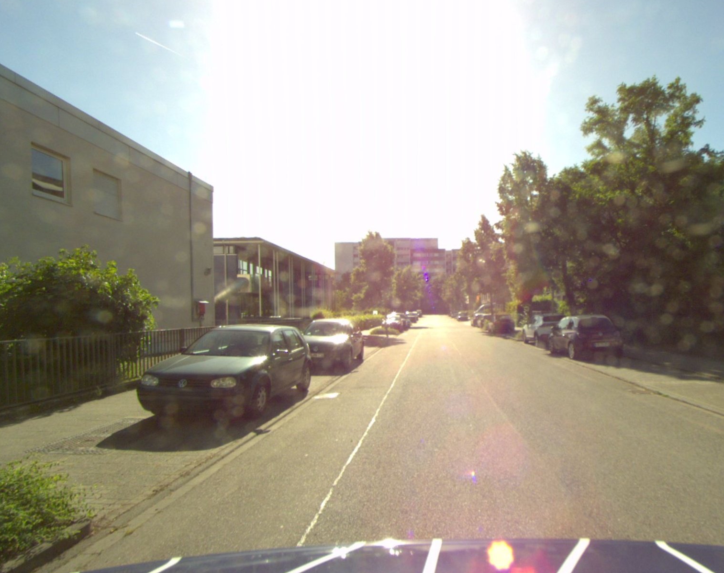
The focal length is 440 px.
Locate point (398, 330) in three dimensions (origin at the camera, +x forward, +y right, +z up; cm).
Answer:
(3447, 323, -354)

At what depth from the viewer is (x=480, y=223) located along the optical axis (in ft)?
127

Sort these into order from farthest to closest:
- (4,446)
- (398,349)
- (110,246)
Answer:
(398,349) > (110,246) > (4,446)

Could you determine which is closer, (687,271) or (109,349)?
(109,349)

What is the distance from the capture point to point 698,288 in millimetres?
17211

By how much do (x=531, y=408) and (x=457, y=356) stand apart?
9.36m

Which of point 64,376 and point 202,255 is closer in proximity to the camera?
point 64,376

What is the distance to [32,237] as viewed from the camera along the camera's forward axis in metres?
14.5

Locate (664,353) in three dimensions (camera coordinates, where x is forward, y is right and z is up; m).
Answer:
(14.16, 11.14, -2.41)

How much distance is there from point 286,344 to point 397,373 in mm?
4663

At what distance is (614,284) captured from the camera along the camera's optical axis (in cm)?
1878

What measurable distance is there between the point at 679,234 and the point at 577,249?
14.7 ft

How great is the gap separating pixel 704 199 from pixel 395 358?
15.0m

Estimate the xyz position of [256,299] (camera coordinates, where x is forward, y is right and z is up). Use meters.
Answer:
(38.57, -8.28, -1.19)

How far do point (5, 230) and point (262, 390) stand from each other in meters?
10.4

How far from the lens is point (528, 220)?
74.4ft

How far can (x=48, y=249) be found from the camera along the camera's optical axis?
14992mm

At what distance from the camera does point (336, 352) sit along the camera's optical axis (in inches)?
514

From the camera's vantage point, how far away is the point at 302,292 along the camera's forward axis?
4630 cm

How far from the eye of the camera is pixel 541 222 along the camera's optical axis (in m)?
23.4

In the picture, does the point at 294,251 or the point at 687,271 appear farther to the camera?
the point at 294,251

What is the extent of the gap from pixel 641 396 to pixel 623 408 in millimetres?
1521

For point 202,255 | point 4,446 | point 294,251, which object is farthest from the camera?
point 294,251
